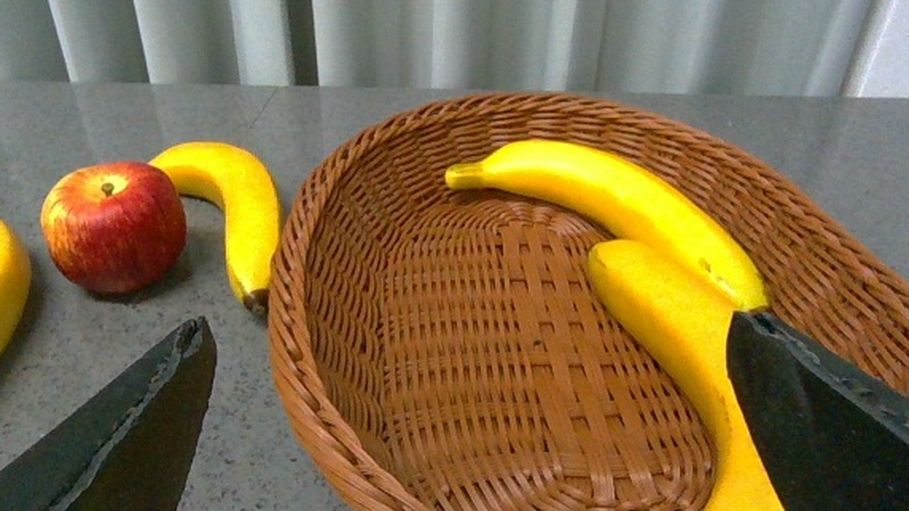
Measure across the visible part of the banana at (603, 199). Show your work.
Actual size ≈ 16.0 cm
Endpoints: (492, 154), (751, 261)
Apparent size = √((751 − 492)² + (261 − 154)²) = 280 px
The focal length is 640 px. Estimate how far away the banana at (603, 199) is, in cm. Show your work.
Distance = focal length × actual size ÷ apparent size = 640 × 16.0 ÷ 280 = 36.6 cm
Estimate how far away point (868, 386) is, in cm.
7.6
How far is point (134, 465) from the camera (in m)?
0.07
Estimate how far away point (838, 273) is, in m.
0.29
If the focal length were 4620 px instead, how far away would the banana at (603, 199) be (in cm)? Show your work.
Distance = focal length × actual size ÷ apparent size = 4620 × 16.0 ÷ 280 = 264.0 cm
